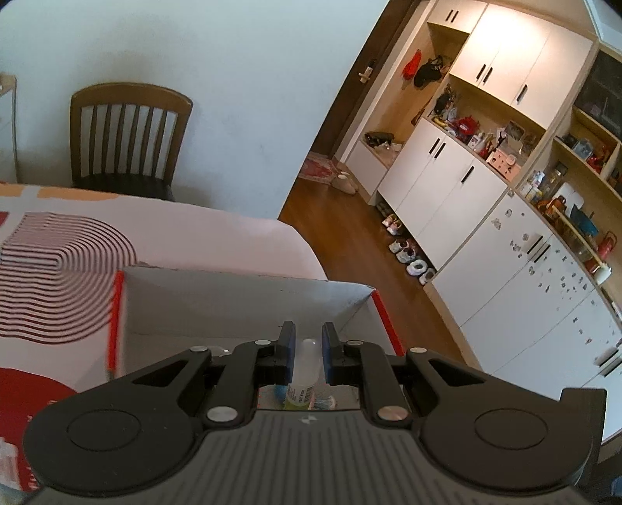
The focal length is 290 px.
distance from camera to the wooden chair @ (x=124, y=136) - 855 mm
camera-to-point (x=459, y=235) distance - 1803 mm
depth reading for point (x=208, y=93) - 879 mm
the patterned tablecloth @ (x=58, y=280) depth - 259 mm
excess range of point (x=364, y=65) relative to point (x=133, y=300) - 2131 mm
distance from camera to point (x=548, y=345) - 1172 mm
